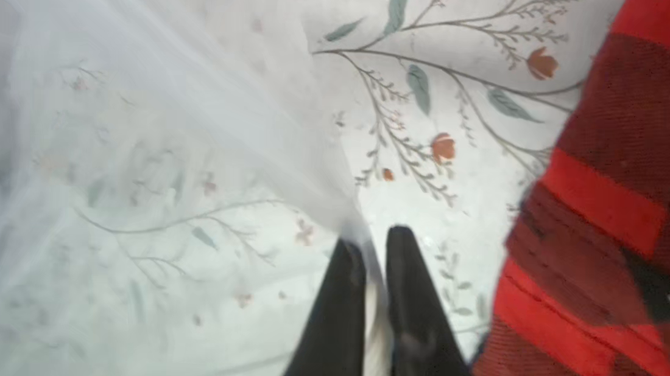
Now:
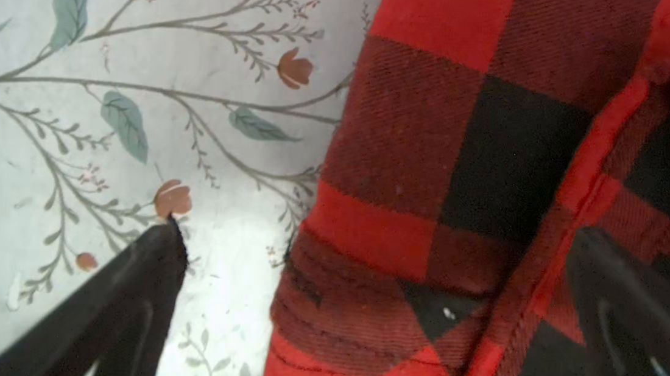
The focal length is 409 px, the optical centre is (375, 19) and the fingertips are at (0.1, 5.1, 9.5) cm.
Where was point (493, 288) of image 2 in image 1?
out of view
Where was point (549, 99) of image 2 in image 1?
out of view
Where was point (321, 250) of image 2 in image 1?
[549, 199]
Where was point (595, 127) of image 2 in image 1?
out of view
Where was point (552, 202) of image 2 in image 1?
out of view
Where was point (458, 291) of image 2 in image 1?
out of view
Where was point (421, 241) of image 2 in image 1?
[649, 221]
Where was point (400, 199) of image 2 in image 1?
[627, 175]
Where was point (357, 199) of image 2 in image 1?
[584, 165]
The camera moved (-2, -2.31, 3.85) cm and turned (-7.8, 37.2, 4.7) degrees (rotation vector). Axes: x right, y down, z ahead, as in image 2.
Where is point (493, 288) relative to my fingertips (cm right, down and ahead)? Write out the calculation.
Match in image 1: out of view, so can't triangulate
Depth by eye ≈ 11.4 cm
Right of the camera ≈ 3.3 cm
Down from the camera ≈ 7.0 cm
Offset = (right, down, depth) − fingertips = (3.3, 7.0, 11.4) − (0.1, 5.1, 9.5) = (3.2, 1.9, 1.9) cm
If I closed now, would that point be between the fingertips? no
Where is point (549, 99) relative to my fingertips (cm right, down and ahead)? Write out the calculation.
Match in image 1: out of view, so can't triangulate
Depth by eye ≈ 11.9 cm
Right of the camera = (x − centre x) × depth ÷ focal length = (549 − 375) × 11.9 ÷ 409 = 5.1 cm
Down from the camera = (y − centre y) × depth ÷ focal length = (99 − 19) × 11.9 ÷ 409 = 2.3 cm
Offset = (right, down, depth) − fingertips = (5.1, 2.3, 11.9) − (0.1, 5.1, 9.5) = (5.0, -2.8, 2.4) cm
If I closed now, would that point be between the fingertips? no
